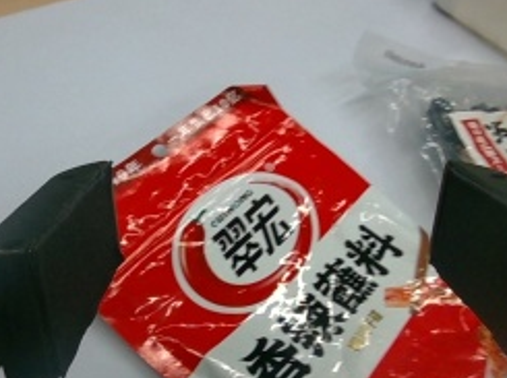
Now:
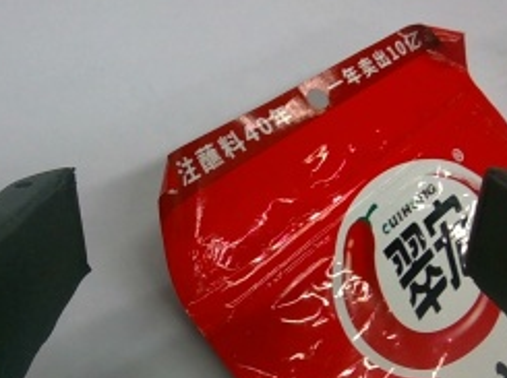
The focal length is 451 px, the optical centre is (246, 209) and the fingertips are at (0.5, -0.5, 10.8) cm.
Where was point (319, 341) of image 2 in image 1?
[167, 299]
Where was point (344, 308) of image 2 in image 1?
[182, 277]
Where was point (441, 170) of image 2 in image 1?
[257, 179]
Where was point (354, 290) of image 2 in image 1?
[188, 265]
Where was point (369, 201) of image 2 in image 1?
[200, 208]
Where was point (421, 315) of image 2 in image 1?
[240, 274]
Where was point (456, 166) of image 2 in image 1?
[267, 174]
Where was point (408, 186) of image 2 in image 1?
[232, 194]
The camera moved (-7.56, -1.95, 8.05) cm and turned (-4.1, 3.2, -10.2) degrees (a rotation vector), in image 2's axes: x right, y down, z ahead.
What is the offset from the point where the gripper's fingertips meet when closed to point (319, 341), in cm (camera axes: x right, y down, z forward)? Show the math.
Same point in image 1: (167, 299)
Lens distortion: small
With the camera's turn undone = (167, 299) rotated by (4.1, -3.2, 10.2) degrees = (130, 249)
Disparity in x = 130 - 319 = -189 px
Pixels from centre = 130 - 246 = -116 px
Depth = (focal length * move right - pixels from centre * move ahead) / disparity = (451 * (-7.56) - (-116) * 8.05) / (-189) = (-3409.56 - (-933.8)) / (-189) = -2475.76 / (-189) = 13.1 cm
Right of the camera = (x - centre x) * depth / focal length = (319 - 246) * 13.1 / 451 = 2.1 cm
Down from the camera = (y - centre y) * depth / focal length = (341 - 209) * 13.1 / 451 = 3.8 cm
From the fingertips = (right, down, depth) - fingertips = (2.1, 3.8, 13.1) - (0.5, -0.5, 10.8) = (1.6, 4.3, 2.3) cm
Would the fingertips close on that exact spot? no
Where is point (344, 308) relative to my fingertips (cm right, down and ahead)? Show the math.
Same point in image 1: (182, 277)
Lens distortion: small
With the camera's turn undone = (182, 277) rotated by (4.1, -3.2, 10.2) degrees = (149, 230)
Disparity in x = 149 - 344 = -195 px
Pixels from centre = 149 - 246 = -97 px
Depth = (focal length * move right - pixels from centre * move ahead) / disparity = (451 * (-7.56) - (-97) * 8.05) / (-195) = (-3409.56 - (-780.85)) / (-195) = -2628.71 / (-195) = 13.5 cm
Right of the camera = (x - centre x) * depth / focal length = (344 - 246) * 13.5 / 451 = 2.9 cm
Down from the camera = (y - centre y) * depth / focal length = (308 - 209) * 13.5 / 451 = 3.0 cm
From the fingertips = (right, down, depth) - fingertips = (2.9, 3.0, 13.5) - (0.5, -0.5, 10.8) = (2.4, 3.5, 2.7) cm
Would the fingertips close on that exact spot? no
